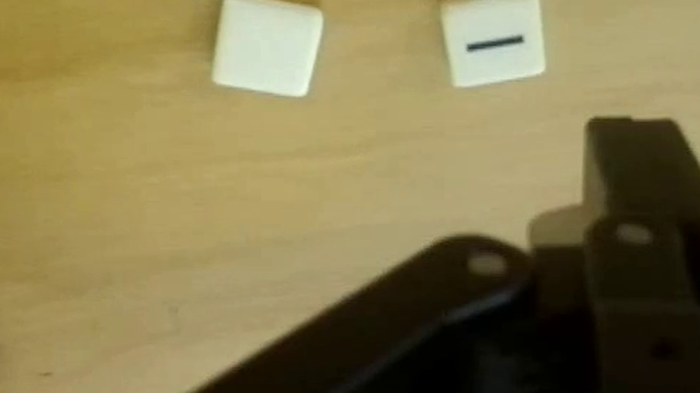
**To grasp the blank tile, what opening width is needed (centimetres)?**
1.9 centimeters

